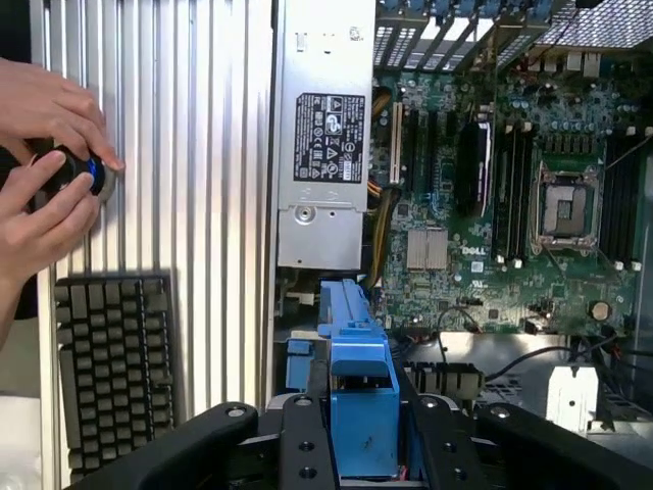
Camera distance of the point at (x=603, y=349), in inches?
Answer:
About 18.4 in from the camera.
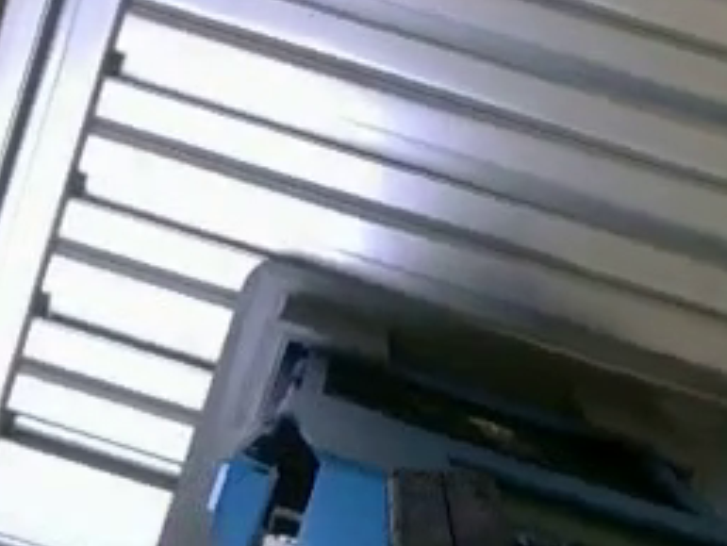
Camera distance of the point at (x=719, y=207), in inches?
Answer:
About 13.7 in from the camera.
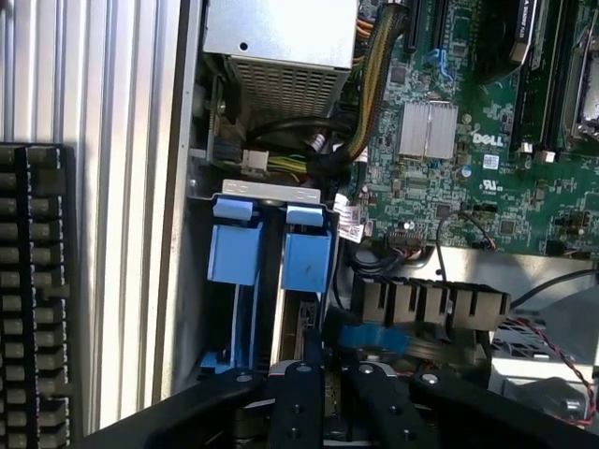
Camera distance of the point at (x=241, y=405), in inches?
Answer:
About 3.7 in from the camera.
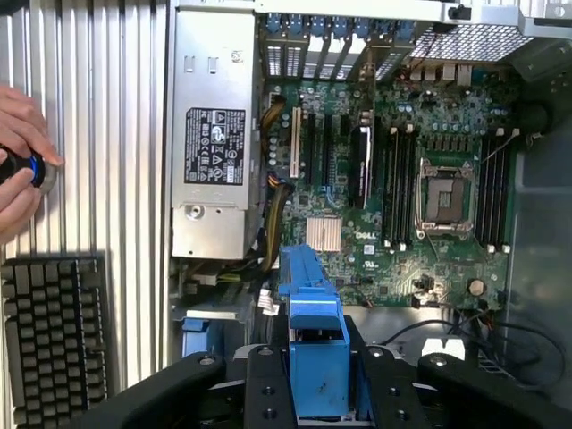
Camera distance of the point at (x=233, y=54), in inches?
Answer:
About 11.7 in from the camera.
